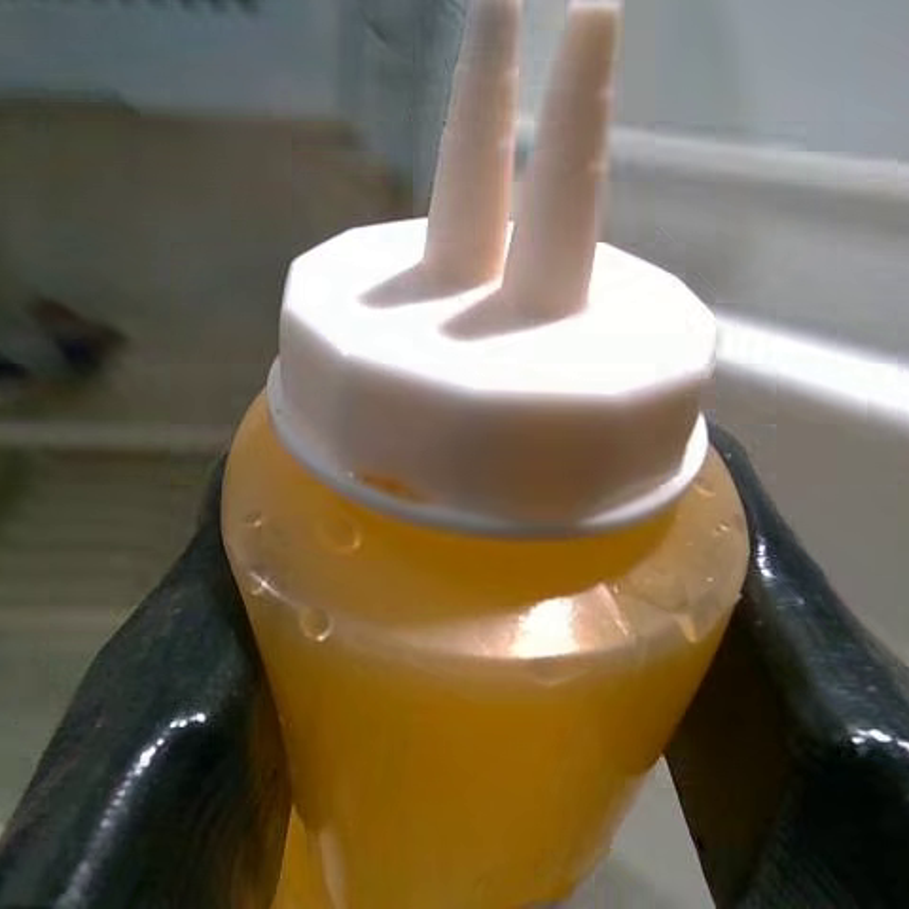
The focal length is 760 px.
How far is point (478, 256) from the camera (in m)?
0.06
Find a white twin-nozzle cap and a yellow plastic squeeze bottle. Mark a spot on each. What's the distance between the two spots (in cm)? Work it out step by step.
White twin-nozzle cap: pixel (432, 330), depth ≈ 5.7 cm
Yellow plastic squeeze bottle: pixel (485, 525), depth ≈ 5.7 cm
Difference across the image ≈ 1.5 cm
Depth difference = 5.7 - 5.7 = 0.0 cm
Distance = √(difference across the image² + depth difference²) = √(1.5² + 0.0²) = 1.5 cm
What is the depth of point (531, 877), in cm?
7.2
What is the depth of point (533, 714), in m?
0.06
